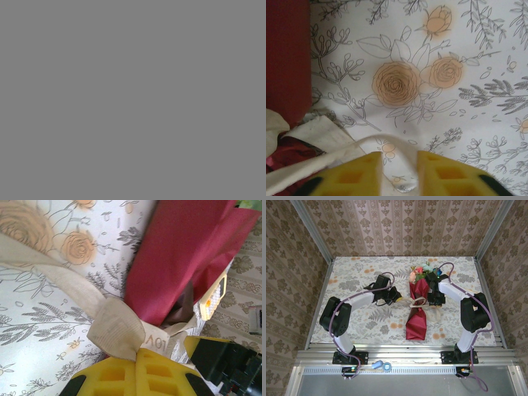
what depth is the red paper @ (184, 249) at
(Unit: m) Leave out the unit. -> 0.137
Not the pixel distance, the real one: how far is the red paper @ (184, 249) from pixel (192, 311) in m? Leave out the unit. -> 0.089
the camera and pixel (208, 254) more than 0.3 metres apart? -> No
